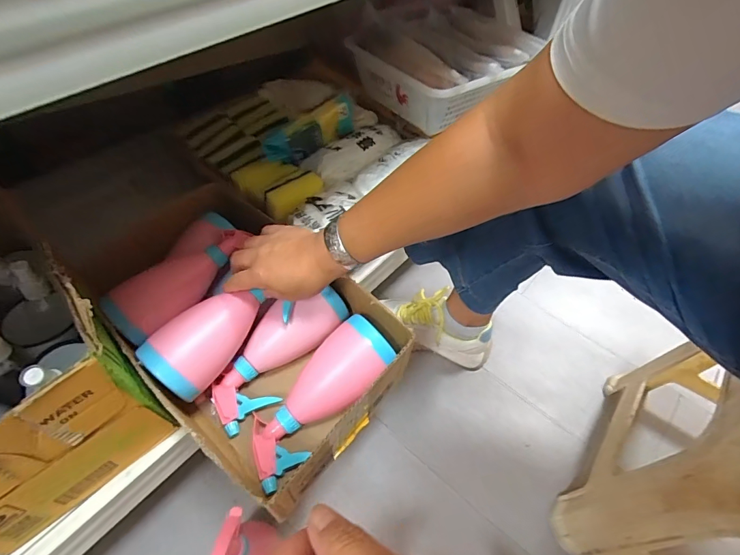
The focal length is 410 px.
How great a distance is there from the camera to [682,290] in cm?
37.8

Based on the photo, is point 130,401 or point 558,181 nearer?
point 558,181

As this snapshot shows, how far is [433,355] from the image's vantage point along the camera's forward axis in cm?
77.4

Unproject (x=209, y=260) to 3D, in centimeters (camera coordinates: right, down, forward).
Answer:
(-21.3, -2.2, 54.1)

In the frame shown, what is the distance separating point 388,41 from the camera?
2.459ft

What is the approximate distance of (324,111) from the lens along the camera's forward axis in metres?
0.680

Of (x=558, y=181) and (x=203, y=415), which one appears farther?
(x=203, y=415)

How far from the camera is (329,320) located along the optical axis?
52.2cm

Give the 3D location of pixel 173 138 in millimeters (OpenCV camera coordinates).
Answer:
(-368, -261, 764)

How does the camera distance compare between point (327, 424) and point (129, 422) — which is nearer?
point (129, 422)

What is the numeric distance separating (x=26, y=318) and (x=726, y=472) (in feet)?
2.355

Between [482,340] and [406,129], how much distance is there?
0.418 meters

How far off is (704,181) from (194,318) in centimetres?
52.0

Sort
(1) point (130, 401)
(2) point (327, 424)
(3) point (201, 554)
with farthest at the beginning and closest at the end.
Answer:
(3) point (201, 554) → (2) point (327, 424) → (1) point (130, 401)

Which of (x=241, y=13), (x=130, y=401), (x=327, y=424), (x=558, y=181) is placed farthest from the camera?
(x=327, y=424)

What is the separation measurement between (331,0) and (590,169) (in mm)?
229

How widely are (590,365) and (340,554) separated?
2.502ft

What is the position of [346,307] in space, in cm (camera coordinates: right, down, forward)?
(-3.1, 3.9, 52.9)

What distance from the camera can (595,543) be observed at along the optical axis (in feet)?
1.825

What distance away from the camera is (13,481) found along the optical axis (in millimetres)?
363

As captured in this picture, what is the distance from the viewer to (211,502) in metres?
0.579

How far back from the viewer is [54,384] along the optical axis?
327 mm

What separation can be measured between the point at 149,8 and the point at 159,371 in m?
0.336
